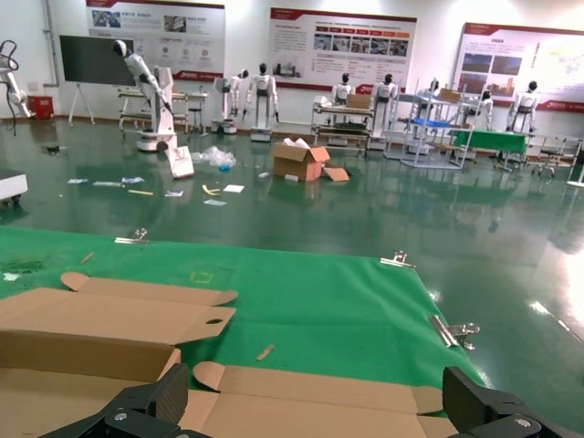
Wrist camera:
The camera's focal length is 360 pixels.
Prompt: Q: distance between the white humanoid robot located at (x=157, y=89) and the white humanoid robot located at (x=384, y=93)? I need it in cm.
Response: 366.1

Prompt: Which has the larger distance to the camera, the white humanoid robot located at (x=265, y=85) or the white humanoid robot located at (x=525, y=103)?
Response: white humanoid robot located at (x=265, y=85)

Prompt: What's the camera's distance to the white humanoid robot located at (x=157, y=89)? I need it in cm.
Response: 505.9

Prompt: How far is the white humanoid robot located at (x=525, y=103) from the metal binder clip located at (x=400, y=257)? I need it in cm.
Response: 664.3

